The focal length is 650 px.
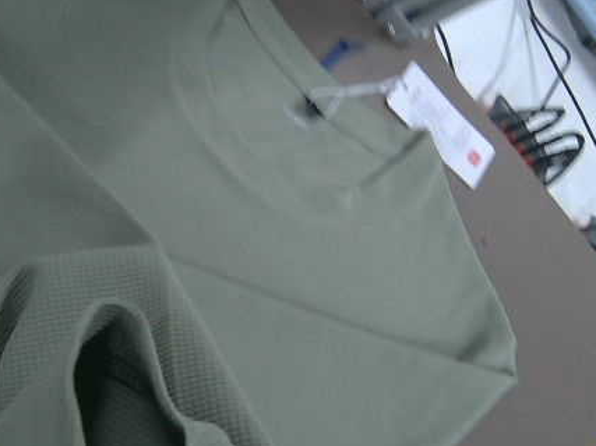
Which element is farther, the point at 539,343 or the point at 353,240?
the point at 539,343

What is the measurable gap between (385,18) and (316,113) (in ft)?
0.261

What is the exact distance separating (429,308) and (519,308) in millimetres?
89

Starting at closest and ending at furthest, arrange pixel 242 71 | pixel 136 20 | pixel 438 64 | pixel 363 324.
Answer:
pixel 136 20 < pixel 242 71 < pixel 363 324 < pixel 438 64

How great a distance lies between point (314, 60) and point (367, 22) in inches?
2.04

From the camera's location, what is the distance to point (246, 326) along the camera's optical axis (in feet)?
1.288

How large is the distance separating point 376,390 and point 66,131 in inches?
10.15

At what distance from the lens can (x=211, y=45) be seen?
1.321 ft

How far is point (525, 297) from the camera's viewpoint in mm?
515

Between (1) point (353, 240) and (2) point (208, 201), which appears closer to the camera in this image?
(2) point (208, 201)

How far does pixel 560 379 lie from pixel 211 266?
31.0 cm

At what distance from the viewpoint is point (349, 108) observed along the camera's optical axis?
449 mm

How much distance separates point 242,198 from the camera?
15.81 inches

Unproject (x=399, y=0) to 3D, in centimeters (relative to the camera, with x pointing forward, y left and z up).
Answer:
(42.9, -6.5, 14.2)

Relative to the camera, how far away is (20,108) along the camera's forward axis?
1.119 feet

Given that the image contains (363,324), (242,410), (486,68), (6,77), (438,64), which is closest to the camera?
(242,410)

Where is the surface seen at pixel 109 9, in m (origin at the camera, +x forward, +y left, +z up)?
(0.373, 0.108, 0.123)

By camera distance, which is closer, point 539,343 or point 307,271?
point 307,271

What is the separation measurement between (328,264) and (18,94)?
21.3 cm

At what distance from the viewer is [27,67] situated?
0.346 metres

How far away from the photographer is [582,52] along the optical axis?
2.680 feet

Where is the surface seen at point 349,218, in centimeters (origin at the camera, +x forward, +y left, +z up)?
(44.1, -3.4, 0.3)

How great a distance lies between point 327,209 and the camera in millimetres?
433
